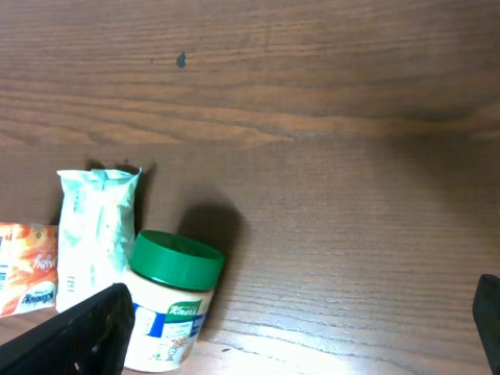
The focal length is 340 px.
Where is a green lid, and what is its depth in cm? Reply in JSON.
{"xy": [171, 258], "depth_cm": 22.5}
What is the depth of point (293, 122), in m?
0.292
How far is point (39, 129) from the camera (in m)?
0.350
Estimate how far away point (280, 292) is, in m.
0.271
